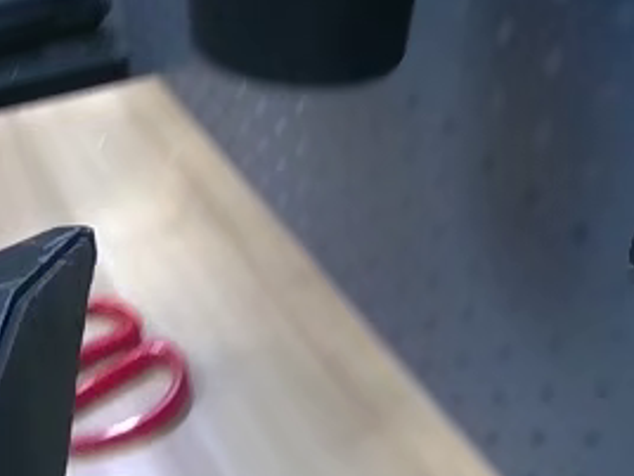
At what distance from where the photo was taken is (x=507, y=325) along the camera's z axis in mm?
347

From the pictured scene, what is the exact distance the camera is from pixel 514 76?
0.305 m

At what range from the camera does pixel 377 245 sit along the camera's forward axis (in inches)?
16.60

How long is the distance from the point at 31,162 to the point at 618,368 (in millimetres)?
408

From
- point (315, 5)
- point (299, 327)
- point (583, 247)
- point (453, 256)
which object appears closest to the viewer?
point (315, 5)

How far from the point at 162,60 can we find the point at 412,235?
0.317 m

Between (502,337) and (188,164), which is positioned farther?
(188,164)

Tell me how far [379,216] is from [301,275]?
0.088m

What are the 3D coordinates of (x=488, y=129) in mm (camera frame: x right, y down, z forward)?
(60, -38, 325)

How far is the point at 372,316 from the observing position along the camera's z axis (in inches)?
17.48

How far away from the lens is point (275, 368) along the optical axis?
434 millimetres

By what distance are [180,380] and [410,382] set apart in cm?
10.3

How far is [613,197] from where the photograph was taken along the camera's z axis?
0.277 metres

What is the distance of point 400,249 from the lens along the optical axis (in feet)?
1.326

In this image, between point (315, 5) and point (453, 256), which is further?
point (453, 256)

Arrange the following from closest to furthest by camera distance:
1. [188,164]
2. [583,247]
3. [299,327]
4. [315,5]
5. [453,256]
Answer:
[315,5]
[583,247]
[453,256]
[299,327]
[188,164]

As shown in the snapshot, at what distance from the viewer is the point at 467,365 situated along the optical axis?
0.378m

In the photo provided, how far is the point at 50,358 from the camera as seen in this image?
0.355 ft

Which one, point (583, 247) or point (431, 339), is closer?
point (583, 247)

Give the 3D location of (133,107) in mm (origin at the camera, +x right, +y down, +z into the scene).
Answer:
(-126, -90, 642)

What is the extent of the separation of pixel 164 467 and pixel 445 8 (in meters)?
0.214

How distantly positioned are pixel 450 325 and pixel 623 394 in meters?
0.097

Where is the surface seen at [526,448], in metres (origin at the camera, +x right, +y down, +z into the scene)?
(0.079, 0.079, 0.355)
